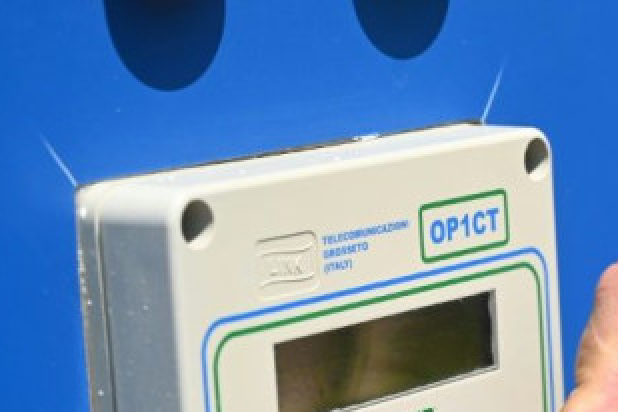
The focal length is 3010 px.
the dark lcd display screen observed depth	21.7in
